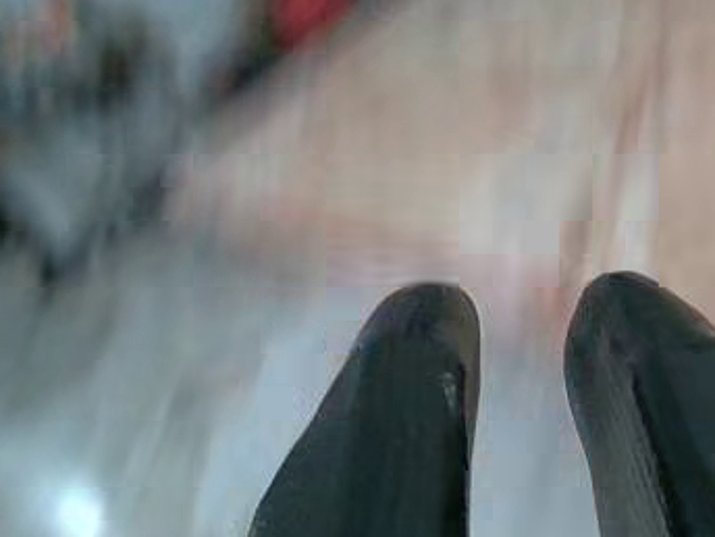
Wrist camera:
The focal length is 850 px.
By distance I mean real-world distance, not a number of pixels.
I'm wondering how far the spot at pixel (x=558, y=277) is from the spot at pixel (x=354, y=367).
about 31.5 centimetres
For the spot at pixel (x=354, y=367) and the spot at pixel (x=701, y=188), whose distance to the camera is larger?
the spot at pixel (x=701, y=188)
What's the as-the-crow-flies distance from the spot at pixel (x=705, y=384) to the spot at pixel (x=693, y=411)?
about 0.4 centimetres
What distance is the spot at pixel (x=558, y=277) from the camera at?
about 37.9 centimetres
